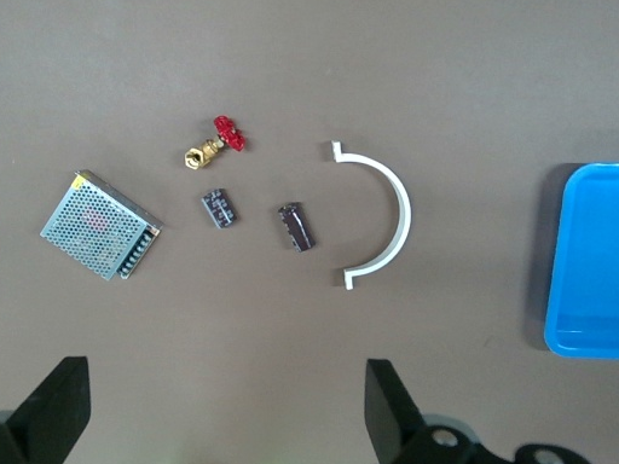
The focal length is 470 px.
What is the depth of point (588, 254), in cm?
63.3
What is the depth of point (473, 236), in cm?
63.6
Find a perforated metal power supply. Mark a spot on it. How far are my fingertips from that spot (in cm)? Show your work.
Where the fingertips would meet: at (227, 383), depth ≈ 16.4 cm
Perforated metal power supply: at (96, 225), depth ≈ 60.9 cm
Forward = object depth − fingertip depth = 60.9 − 16.4 = 44.5 cm
Right of the fingertips ≈ -19.8 cm
Down from the fingertips ≈ -3.8 cm
Total distance = √(forward² + right² + down²) = √(44.5² + (-19.8)² + (-3.8)²) = 48.9 cm
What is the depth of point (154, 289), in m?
0.661
